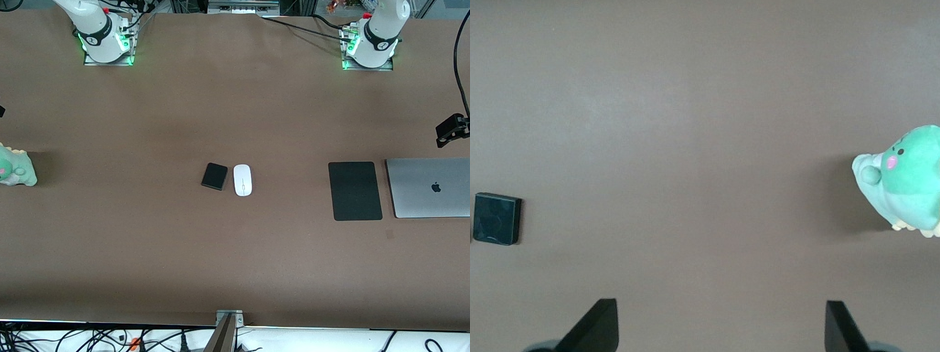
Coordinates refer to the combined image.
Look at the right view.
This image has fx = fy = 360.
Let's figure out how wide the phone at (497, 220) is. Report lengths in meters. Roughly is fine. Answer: 0.08 meters
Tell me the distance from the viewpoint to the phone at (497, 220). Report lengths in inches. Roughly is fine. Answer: 24 inches
